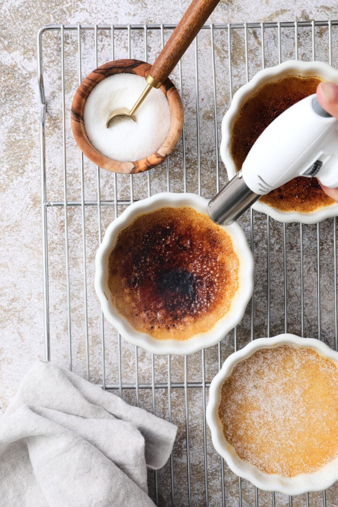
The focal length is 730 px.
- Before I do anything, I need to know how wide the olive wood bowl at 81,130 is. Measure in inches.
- Something like 3 inches.
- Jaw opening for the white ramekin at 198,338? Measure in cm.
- The white ramekin at 198,338: about 10 centimeters.
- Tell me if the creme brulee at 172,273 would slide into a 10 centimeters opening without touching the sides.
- yes
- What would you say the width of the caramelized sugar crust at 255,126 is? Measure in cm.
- Roughly 8 centimeters.
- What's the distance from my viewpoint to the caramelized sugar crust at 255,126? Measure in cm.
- Close to 46 centimeters.
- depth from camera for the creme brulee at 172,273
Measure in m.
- Its depth is about 0.47 meters.
